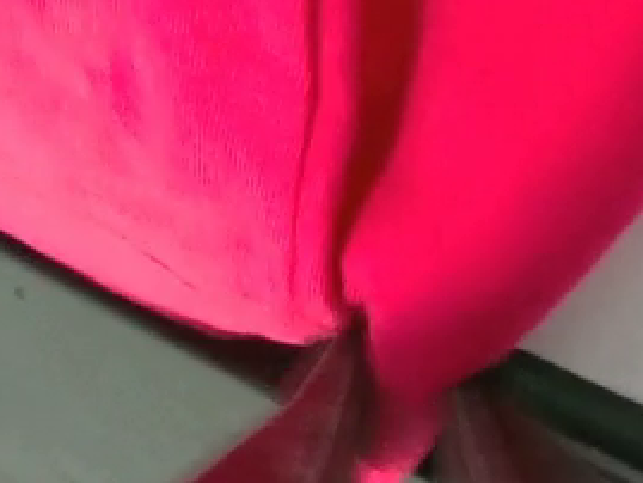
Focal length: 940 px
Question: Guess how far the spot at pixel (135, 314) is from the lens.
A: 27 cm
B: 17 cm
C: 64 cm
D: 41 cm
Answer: B

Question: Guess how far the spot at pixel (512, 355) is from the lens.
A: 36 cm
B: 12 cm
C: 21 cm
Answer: B

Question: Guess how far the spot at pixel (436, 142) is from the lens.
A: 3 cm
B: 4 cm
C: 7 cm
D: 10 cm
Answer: D

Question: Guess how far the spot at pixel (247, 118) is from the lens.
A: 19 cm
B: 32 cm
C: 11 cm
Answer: C

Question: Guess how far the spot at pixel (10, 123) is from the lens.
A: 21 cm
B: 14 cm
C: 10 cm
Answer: B

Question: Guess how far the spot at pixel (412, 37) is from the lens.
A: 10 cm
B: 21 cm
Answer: A

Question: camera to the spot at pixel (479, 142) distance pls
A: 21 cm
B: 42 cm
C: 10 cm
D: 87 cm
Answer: C

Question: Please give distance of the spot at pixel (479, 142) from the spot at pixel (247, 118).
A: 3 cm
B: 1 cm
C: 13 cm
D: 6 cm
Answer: A

